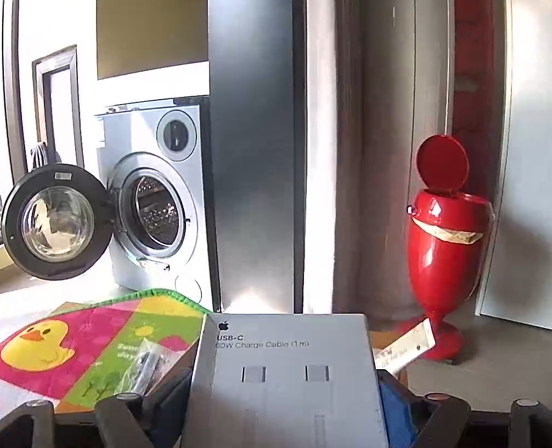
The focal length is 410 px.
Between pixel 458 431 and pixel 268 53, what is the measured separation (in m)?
1.244

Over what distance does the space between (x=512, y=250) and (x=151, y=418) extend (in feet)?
5.220

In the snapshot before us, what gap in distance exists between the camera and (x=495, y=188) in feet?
4.552

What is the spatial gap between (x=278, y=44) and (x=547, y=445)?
1.238 metres

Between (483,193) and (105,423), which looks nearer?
(105,423)

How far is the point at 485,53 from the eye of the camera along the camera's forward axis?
1.462m

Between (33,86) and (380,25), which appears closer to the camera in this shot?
(380,25)

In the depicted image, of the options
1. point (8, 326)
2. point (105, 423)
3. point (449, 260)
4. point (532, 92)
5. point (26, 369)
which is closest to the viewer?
point (105, 423)

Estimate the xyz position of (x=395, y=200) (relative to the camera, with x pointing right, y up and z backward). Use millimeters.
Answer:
(406, 86, -1356)

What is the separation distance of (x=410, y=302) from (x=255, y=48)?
1.030 meters

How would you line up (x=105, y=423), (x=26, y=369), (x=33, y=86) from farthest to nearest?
(x=33, y=86) > (x=26, y=369) > (x=105, y=423)

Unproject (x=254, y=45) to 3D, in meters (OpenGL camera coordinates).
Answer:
(-0.066, 0.558, -1.188)

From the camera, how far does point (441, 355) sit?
1.214m

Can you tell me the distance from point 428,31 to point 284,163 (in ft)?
2.174

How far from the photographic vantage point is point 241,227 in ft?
4.607

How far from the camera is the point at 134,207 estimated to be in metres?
1.698

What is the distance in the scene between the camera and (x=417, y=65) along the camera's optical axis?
121.1 cm

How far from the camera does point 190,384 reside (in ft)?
0.371

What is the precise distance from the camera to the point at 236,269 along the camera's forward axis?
4.820 feet

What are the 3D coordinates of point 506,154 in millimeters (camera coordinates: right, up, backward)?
(834, 280, -1315)

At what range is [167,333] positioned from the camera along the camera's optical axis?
1.669 feet

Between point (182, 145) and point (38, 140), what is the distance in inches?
43.48
